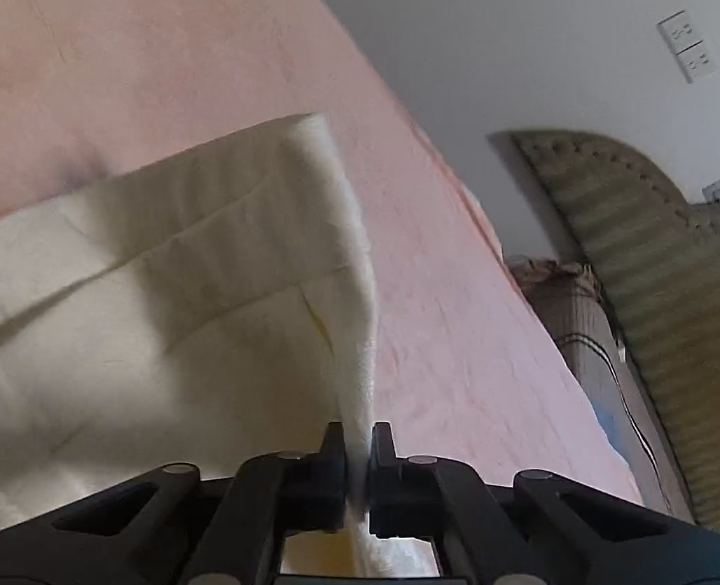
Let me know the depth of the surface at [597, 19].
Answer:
Its depth is about 105.6 cm.
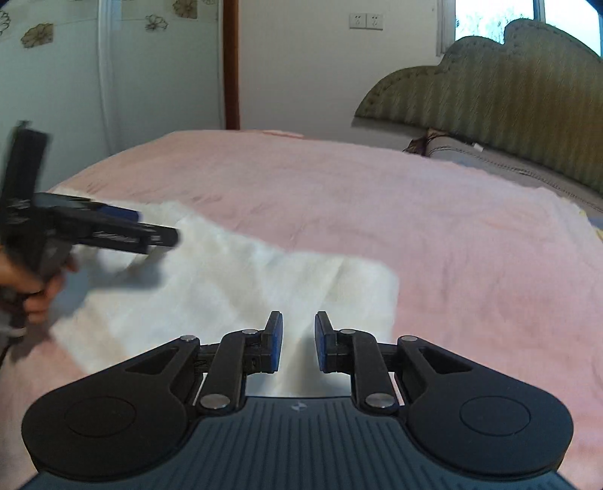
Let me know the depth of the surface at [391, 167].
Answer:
Its depth is about 51.5 cm.
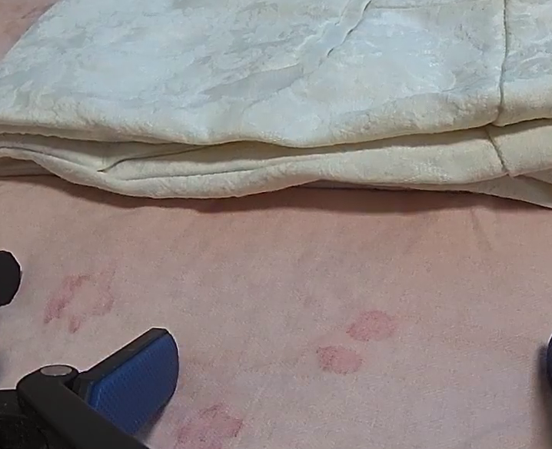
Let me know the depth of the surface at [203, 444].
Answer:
Its depth is about 13.0 cm.
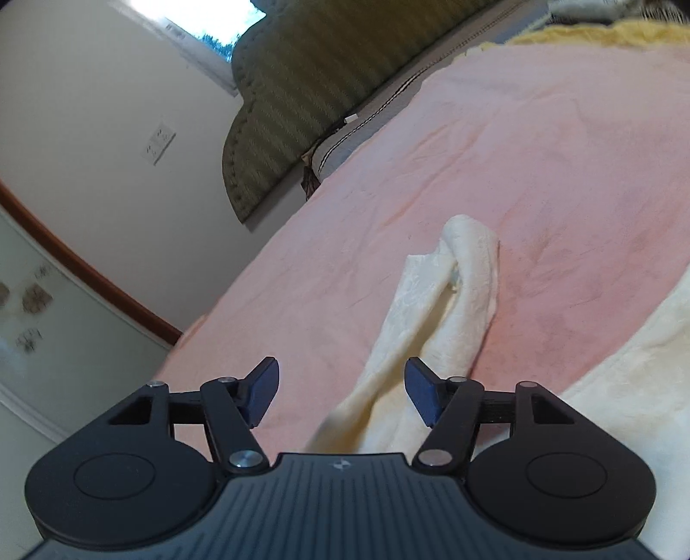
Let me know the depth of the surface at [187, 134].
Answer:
Its depth is about 110.5 cm.
